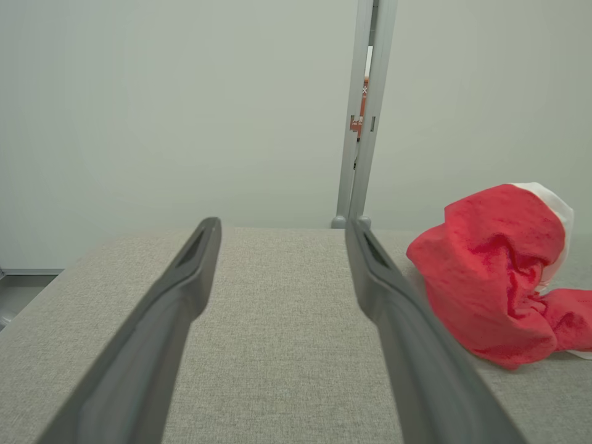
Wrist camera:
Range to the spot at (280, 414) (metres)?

around 0.222m

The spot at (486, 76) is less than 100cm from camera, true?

yes

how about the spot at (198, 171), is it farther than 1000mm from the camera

no

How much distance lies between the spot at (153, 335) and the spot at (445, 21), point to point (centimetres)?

around 79.4cm

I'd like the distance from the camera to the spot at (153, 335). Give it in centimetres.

around 6.2cm

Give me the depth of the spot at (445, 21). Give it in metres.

around 0.624m

